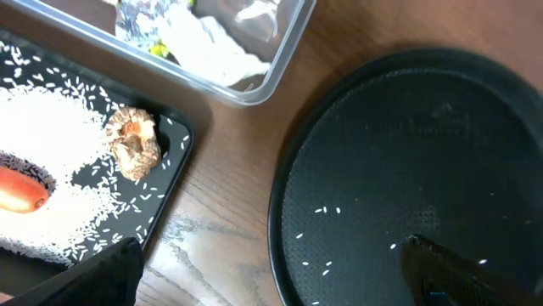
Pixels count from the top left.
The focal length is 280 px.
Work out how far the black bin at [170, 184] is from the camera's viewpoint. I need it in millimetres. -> 261 mm
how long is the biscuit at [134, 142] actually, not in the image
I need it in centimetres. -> 6.7 cm
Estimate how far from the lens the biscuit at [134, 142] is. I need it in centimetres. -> 24.6 cm
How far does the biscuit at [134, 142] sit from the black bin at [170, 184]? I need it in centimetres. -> 4.9 cm
